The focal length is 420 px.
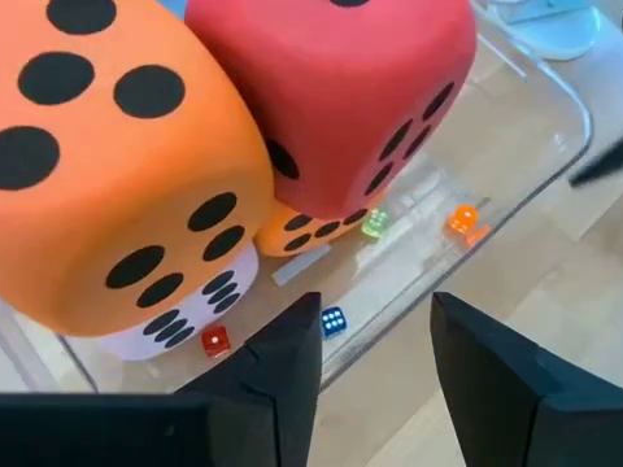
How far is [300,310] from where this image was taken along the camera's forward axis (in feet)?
0.305

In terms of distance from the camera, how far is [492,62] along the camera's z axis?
360 mm

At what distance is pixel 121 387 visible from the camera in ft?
0.762

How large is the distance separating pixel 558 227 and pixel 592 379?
27.8cm

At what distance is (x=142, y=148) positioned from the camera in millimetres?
102

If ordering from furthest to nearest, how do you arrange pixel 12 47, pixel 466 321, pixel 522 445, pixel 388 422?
pixel 388 422 → pixel 12 47 → pixel 466 321 → pixel 522 445

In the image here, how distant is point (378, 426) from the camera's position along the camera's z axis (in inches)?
9.30

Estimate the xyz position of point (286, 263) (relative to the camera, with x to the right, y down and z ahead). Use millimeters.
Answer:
(-16, 19, 268)

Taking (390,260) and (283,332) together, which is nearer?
(283,332)

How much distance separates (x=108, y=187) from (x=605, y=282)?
0.320 meters

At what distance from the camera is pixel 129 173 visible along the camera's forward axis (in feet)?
0.326

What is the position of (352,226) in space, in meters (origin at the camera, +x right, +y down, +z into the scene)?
(0.027, -0.005, 0.270)

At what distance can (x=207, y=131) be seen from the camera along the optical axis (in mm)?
108

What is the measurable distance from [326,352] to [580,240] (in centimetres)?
20.6

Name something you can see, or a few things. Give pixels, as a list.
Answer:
- clear tray (537, 169)

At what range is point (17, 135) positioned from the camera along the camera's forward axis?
98 millimetres

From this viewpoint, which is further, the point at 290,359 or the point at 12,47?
the point at 12,47

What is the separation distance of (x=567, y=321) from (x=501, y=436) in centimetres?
24.9
